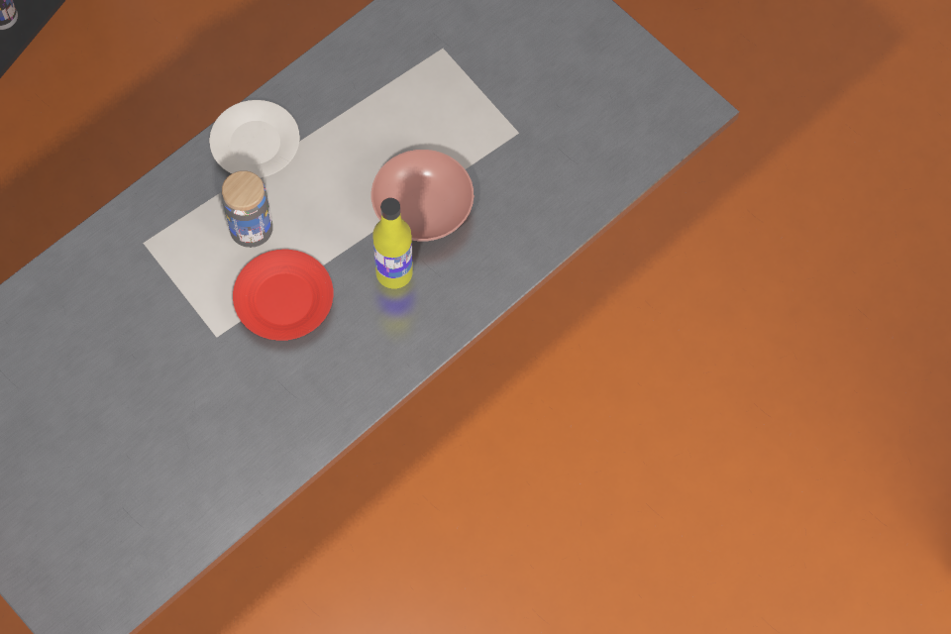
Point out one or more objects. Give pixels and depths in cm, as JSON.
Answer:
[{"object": "jar", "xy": [247, 209], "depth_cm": 275.3}]

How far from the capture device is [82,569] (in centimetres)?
265.0

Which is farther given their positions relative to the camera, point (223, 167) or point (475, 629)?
point (475, 629)

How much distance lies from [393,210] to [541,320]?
948 millimetres

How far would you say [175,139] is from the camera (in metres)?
3.699

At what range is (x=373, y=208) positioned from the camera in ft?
9.377

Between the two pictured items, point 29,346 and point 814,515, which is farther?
point 814,515

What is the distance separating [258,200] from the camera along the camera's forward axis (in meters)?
2.750

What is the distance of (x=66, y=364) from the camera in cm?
278.5

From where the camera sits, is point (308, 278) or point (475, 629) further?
point (475, 629)

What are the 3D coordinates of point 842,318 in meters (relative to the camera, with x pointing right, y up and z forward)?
(0.745, -0.003, 3.557)

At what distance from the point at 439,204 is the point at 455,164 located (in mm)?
71

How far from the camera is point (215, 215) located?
2897 mm

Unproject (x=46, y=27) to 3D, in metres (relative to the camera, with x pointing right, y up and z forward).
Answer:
(-0.933, 0.629, 3.807)

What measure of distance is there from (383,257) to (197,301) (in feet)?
1.065

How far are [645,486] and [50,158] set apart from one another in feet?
4.645

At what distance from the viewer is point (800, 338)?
353.8cm

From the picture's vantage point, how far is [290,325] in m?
2.812
